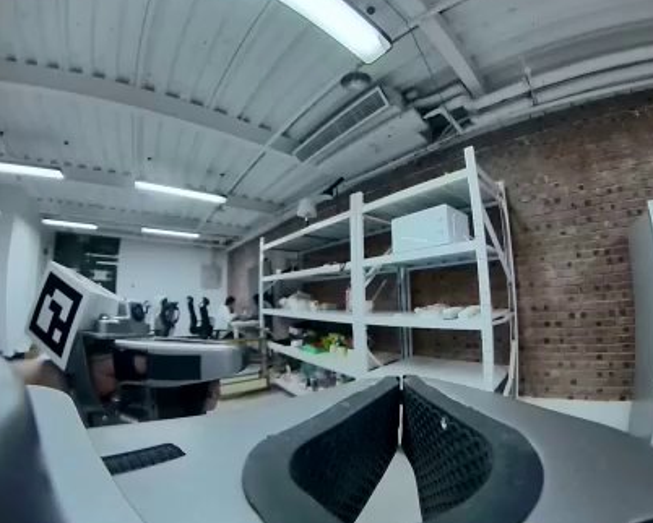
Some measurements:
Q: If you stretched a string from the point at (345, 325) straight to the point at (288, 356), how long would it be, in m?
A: 0.89
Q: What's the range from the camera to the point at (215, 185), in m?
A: 4.11
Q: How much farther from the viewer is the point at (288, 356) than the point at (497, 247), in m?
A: 1.86
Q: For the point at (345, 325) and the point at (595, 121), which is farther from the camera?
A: point at (345, 325)
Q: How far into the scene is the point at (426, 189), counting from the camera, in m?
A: 1.40
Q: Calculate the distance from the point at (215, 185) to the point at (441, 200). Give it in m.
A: 3.80
